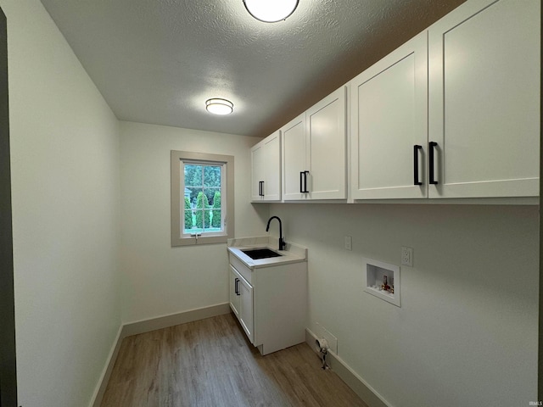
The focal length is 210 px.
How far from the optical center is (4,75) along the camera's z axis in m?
0.57

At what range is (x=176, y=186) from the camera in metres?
2.61

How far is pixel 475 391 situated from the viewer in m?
1.02

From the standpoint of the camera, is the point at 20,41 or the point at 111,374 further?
the point at 111,374

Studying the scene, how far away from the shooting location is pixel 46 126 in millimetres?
1002

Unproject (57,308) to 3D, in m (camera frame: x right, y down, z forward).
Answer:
(-1.07, 0.52, 1.06)

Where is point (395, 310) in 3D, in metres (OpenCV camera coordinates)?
(0.80, 0.69, 1.37)

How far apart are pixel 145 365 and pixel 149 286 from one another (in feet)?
2.61

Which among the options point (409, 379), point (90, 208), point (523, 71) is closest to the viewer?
point (523, 71)

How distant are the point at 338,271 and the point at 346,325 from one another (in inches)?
16.8

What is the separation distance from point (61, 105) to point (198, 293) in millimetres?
2307

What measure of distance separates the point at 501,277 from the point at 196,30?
6.17 ft

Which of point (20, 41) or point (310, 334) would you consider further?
point (310, 334)

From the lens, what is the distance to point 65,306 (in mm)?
1144

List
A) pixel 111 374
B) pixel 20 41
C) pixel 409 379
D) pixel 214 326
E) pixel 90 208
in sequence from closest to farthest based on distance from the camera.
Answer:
pixel 20 41 < pixel 409 379 < pixel 90 208 < pixel 111 374 < pixel 214 326

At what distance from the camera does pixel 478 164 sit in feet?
2.48

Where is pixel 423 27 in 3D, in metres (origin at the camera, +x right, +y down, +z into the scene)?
(0.81, -0.93, 1.12)

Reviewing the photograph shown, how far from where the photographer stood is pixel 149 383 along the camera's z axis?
5.69 ft

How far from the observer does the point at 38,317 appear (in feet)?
2.95

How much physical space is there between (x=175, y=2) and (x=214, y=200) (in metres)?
2.16

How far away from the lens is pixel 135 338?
2.34m

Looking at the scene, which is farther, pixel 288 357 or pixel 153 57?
pixel 288 357

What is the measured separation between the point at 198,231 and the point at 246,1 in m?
2.44
